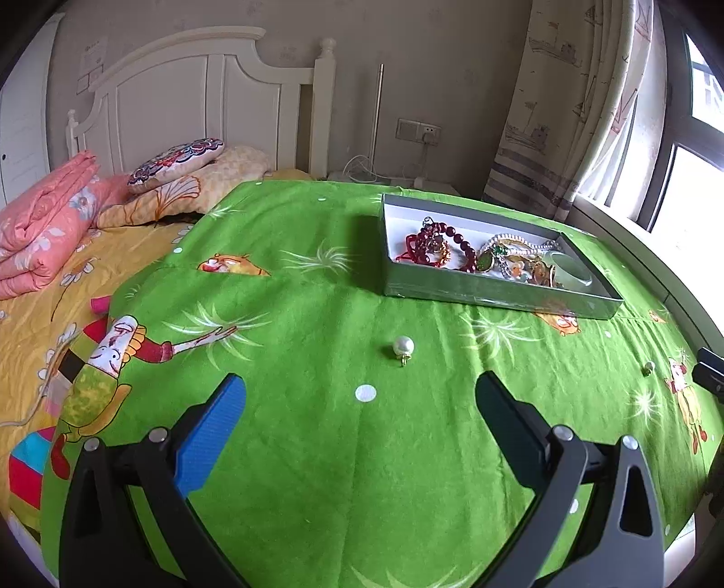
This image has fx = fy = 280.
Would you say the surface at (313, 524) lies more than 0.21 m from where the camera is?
no
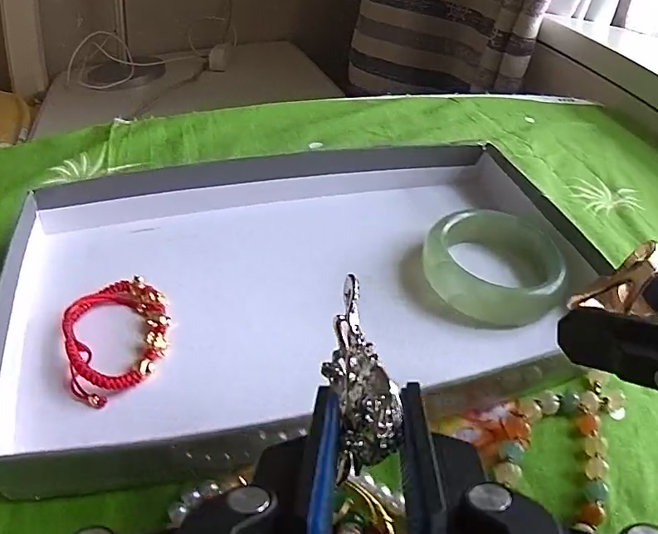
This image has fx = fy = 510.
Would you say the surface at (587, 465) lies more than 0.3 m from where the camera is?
no
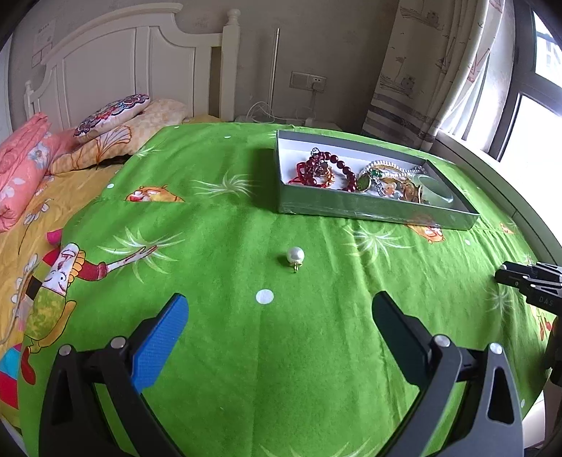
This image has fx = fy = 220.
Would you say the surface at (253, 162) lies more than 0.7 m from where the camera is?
no
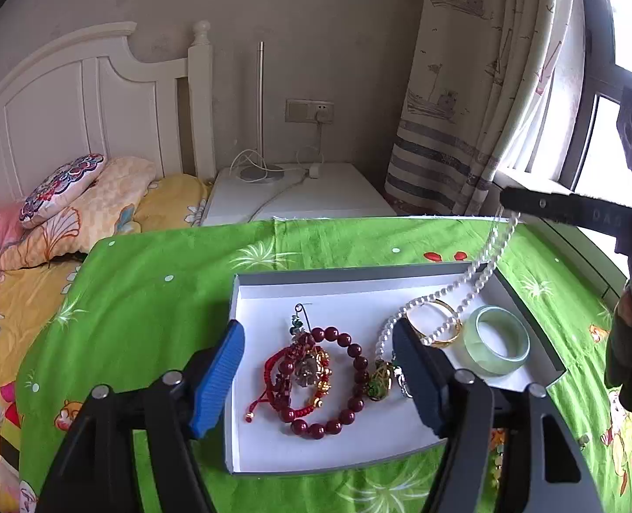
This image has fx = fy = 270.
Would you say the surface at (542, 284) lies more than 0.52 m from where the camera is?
no
